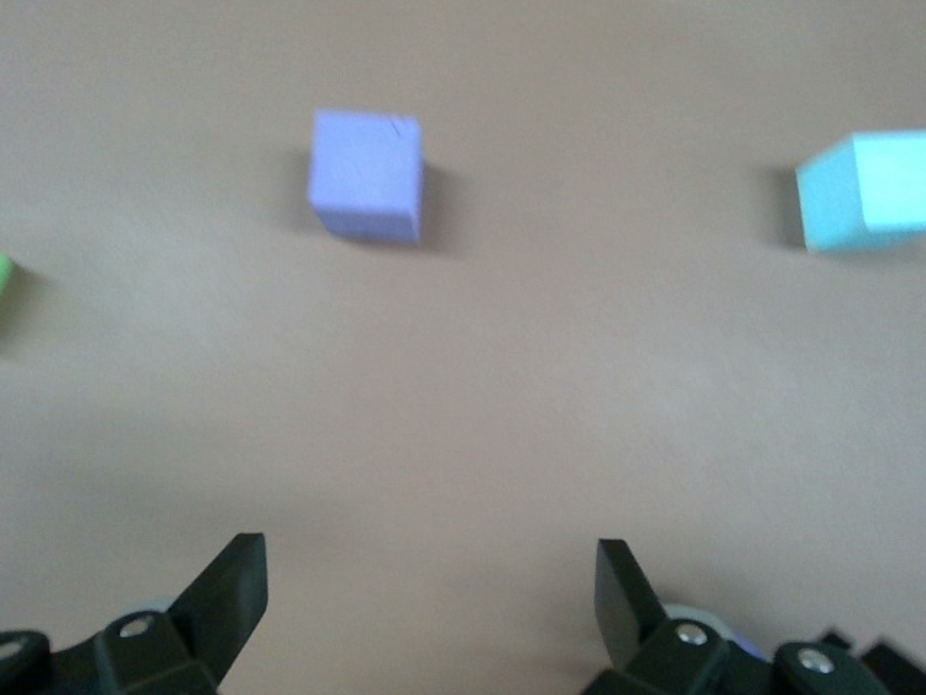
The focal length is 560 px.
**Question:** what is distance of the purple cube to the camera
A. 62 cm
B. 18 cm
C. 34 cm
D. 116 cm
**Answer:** C

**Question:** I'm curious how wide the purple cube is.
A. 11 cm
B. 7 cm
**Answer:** B

